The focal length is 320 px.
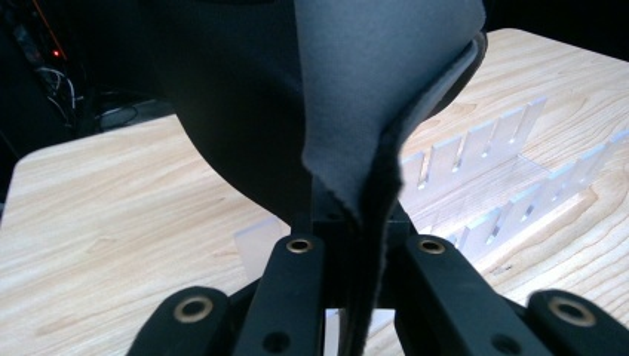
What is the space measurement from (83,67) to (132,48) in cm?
38.2

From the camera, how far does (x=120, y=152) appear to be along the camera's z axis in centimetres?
34.7

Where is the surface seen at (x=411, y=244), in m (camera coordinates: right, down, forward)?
(0.022, 0.015, 0.075)

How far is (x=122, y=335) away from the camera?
205 millimetres

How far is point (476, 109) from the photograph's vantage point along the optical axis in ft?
1.30

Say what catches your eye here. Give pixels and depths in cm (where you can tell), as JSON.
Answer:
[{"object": "table", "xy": [112, 195], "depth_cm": 29.9}, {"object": "clear slotted rack", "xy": [481, 178]}]

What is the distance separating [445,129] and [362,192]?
331mm

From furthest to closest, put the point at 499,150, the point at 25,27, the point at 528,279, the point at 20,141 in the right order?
the point at 25,27
the point at 20,141
the point at 499,150
the point at 528,279

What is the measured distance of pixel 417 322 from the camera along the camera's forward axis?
66 millimetres

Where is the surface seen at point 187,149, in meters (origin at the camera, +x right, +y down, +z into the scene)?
(-0.140, -0.034, 0.349)

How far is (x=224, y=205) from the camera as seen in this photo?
28.7 centimetres

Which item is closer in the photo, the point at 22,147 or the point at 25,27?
the point at 22,147

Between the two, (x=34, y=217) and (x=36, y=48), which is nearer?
(x=34, y=217)

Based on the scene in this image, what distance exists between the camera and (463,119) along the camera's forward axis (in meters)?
0.38

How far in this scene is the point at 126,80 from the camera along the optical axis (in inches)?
58.00

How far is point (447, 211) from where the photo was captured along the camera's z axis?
275mm

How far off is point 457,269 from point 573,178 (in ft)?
0.79

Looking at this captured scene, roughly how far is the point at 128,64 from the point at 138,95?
0.25 m
